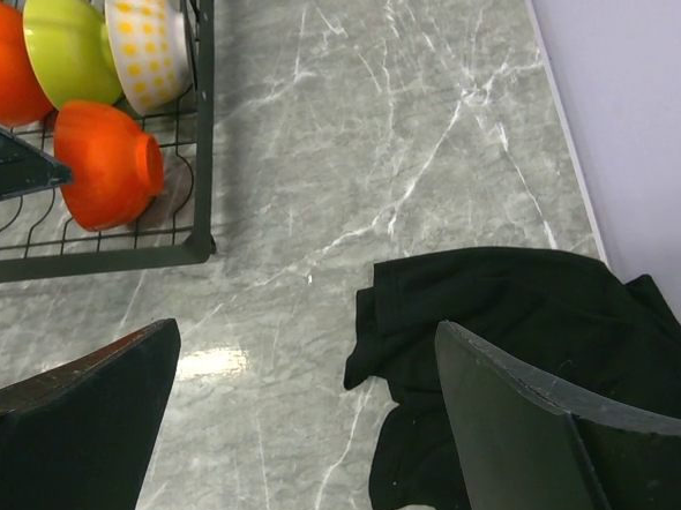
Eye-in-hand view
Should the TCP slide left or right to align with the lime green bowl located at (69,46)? Going by the photo, left.
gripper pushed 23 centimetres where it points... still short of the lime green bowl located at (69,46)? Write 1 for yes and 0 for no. 1
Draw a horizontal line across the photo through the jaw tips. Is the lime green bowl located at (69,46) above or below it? The lime green bowl located at (69,46) appears above the jaw tips in the photo.
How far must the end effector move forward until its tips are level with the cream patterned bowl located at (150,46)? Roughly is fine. 0.31 metres.
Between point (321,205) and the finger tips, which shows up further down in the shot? The finger tips are further down in the shot.
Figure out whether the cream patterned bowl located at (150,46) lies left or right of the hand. Hmm, left.
